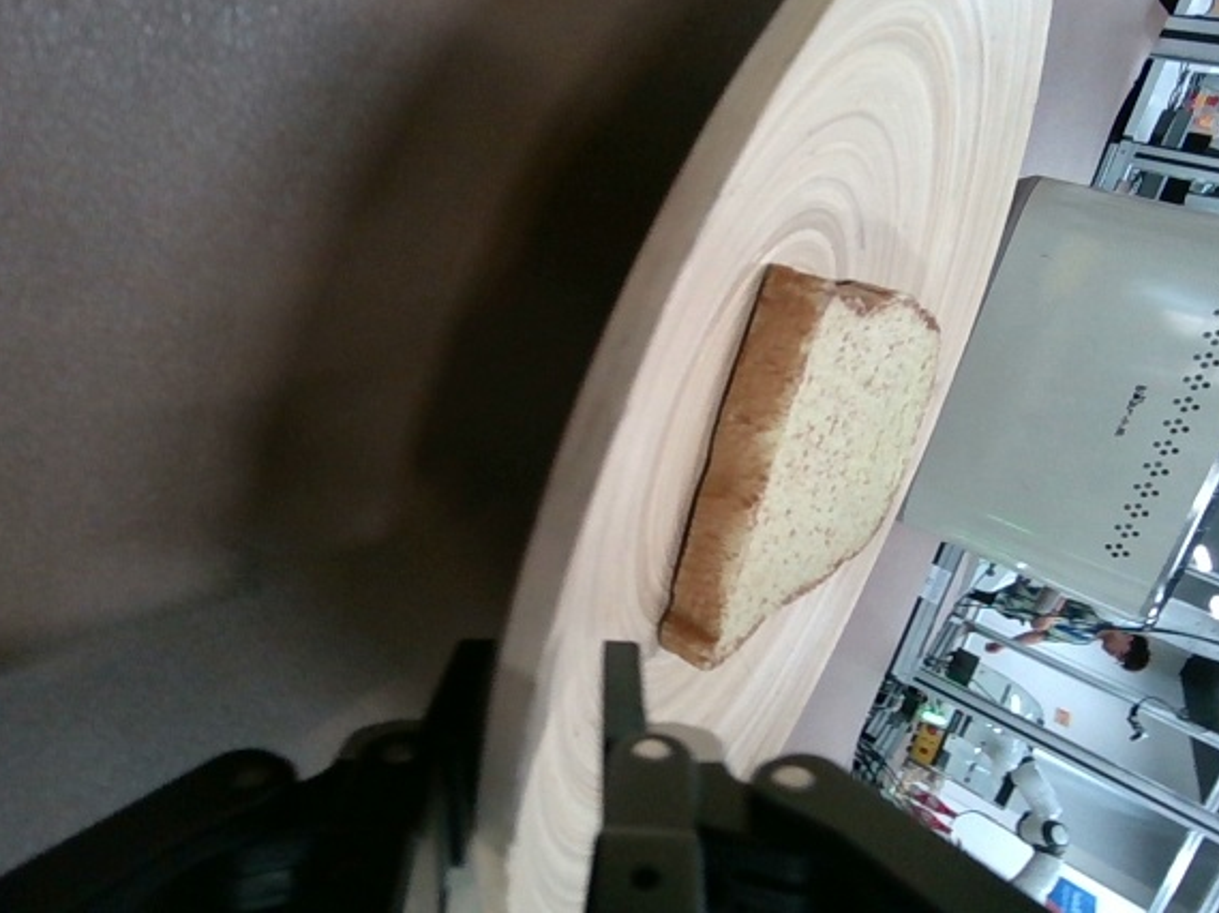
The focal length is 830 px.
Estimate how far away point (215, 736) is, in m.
0.135
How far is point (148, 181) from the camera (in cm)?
9.4
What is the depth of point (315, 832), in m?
0.097
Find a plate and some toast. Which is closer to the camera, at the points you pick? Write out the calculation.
Plate: at (849, 123), depth ≈ 21.5 cm
Toast: at (808, 451), depth ≈ 24.1 cm
Compare the depths: 21.5 < 24.1
Answer: plate
